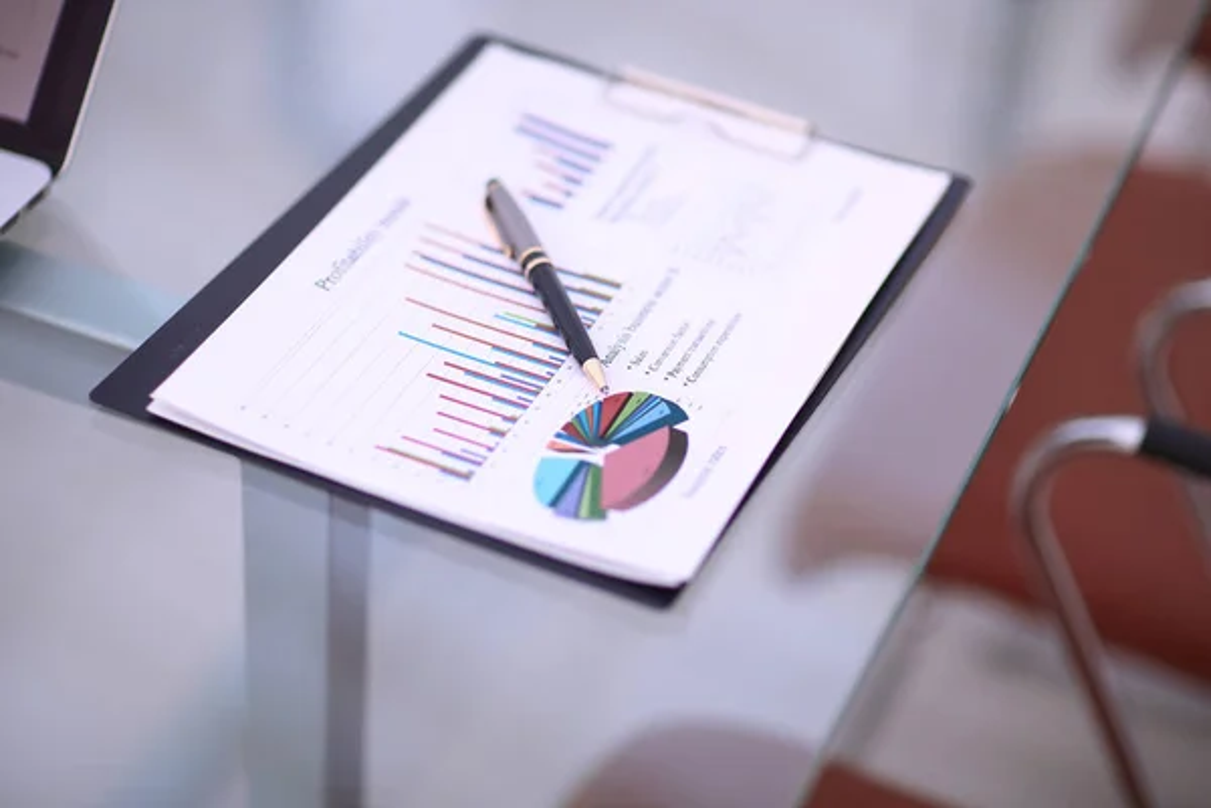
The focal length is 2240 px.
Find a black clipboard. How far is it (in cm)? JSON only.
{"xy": [319, 205], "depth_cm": 95.3}
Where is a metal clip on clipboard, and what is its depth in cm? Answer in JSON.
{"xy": [709, 112], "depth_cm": 103.6}
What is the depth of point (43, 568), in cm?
86.9
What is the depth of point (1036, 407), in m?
1.271
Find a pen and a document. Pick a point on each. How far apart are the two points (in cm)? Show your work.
Pen: pixel (543, 279), depth: about 91.7 cm
Document: pixel (485, 348), depth: about 89.3 cm
Gap across the image: about 3.7 cm
Depth gap = 91.7 - 89.3 = 2.4 cm
Straight-line distance = sqrt(gap across the image^2 + depth gap^2) = sqrt(3.7^2 + 2.4^2) = 4.4 cm
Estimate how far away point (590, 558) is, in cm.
81.4
